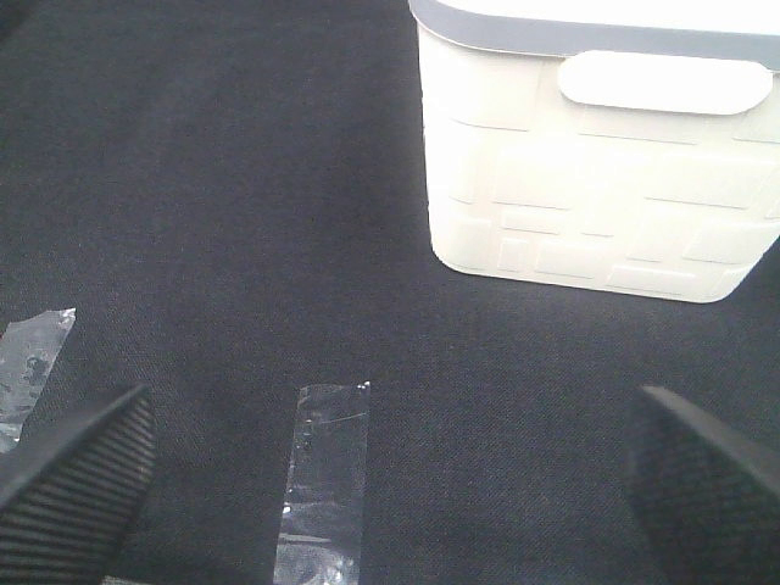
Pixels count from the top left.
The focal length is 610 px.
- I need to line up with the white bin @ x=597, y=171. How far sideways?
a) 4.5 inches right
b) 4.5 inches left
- a)
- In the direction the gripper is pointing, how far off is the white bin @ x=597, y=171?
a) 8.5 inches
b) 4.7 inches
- a)
